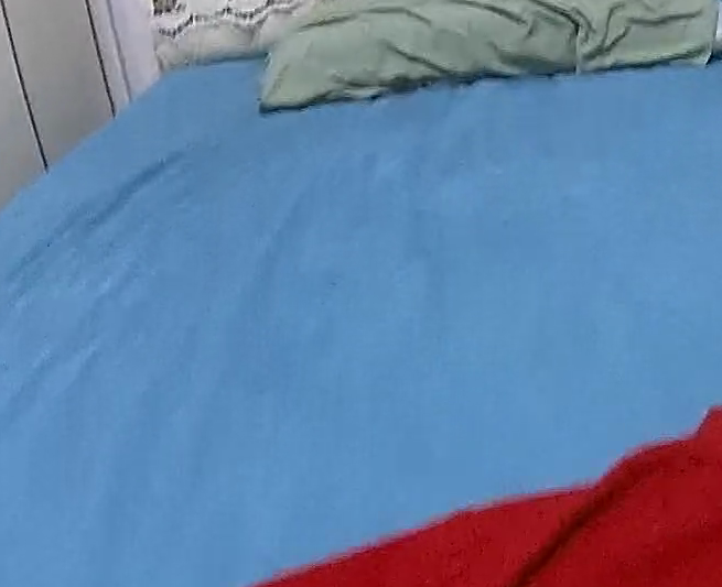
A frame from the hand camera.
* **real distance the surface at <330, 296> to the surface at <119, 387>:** 14.7 cm
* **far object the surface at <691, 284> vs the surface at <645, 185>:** The surface at <645, 185>
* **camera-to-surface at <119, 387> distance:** 48.5 cm
